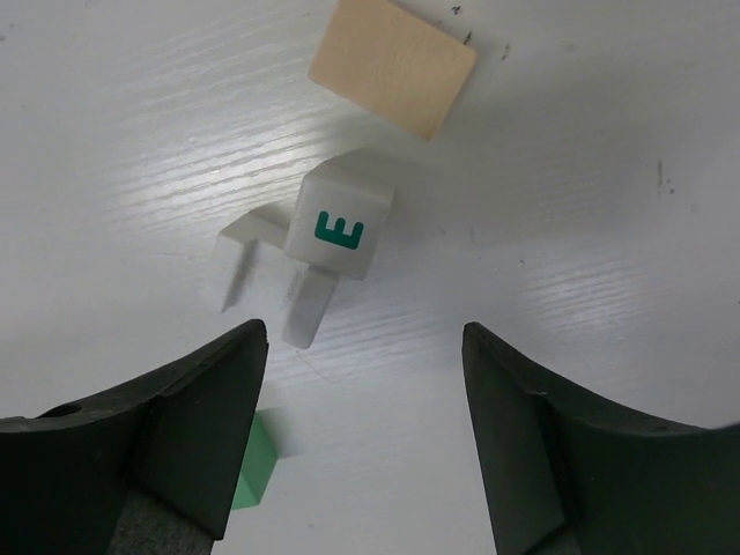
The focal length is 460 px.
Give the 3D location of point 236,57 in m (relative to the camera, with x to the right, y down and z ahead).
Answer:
(-0.051, -0.077, 0.159)

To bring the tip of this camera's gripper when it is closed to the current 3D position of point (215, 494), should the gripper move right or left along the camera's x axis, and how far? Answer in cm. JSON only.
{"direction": "left", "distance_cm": 3.2}

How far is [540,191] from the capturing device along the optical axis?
0.17 meters

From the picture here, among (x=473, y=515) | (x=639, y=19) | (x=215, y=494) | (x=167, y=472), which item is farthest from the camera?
(x=473, y=515)

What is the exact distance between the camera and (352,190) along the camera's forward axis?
0.14m

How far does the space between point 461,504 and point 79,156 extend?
233 millimetres

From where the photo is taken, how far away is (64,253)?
0.19 m

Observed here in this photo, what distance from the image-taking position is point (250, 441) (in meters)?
0.20

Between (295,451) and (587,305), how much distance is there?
0.497ft

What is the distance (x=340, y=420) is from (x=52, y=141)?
0.17 m

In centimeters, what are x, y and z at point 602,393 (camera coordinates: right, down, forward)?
(9.7, 5.2, 19.7)

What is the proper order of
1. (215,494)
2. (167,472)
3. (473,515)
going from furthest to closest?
(473,515)
(215,494)
(167,472)

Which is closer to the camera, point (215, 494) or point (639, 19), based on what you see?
point (215, 494)

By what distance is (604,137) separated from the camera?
16.0 cm

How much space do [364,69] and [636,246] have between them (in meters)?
0.12

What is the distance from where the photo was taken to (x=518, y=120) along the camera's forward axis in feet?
0.52

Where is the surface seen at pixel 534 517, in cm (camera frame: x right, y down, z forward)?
(2.7, 4.2, 7.8)

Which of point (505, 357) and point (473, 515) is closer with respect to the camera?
point (505, 357)

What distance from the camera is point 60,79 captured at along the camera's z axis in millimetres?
167

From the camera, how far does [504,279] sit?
18.2 cm

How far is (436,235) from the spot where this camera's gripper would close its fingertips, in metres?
0.05

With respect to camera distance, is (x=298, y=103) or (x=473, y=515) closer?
(x=298, y=103)

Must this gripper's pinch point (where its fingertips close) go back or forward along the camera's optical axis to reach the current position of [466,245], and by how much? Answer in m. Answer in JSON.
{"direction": "forward", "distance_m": 0.029}

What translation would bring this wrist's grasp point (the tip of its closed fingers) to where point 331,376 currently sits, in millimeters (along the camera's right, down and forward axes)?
(-16, 27, 56)

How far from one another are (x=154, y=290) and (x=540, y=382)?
16.8 centimetres

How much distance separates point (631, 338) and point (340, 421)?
0.13 meters

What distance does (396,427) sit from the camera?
0.21 meters
